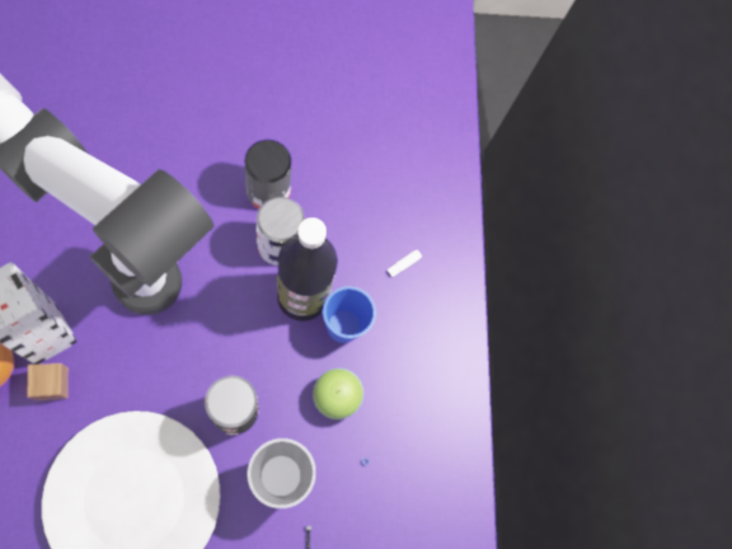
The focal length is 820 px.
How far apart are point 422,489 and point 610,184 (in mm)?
541

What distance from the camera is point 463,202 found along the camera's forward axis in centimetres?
127.9

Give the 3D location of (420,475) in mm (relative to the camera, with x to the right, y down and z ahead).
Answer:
(77, 285, 1158)

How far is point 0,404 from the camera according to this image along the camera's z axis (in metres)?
1.121

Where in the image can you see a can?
[277,225]

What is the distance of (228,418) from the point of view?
1.031m

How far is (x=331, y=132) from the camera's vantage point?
1.287 metres

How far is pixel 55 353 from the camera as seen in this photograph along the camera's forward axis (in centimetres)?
114.3

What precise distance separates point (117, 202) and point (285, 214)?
1.259 ft

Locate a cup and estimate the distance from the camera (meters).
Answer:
[348, 314], 1.206 meters

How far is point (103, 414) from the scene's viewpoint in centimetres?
113.3

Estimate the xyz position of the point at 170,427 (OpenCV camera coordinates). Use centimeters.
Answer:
(-26.8, 21.0, 112.1)

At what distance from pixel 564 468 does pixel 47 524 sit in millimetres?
838

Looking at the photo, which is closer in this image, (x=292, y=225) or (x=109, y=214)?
(x=109, y=214)

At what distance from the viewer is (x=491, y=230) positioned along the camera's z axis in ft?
6.416

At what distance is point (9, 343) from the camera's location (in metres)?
1.005

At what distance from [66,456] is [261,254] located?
15.21 inches

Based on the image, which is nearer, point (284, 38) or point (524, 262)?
point (284, 38)

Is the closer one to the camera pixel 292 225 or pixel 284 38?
pixel 292 225
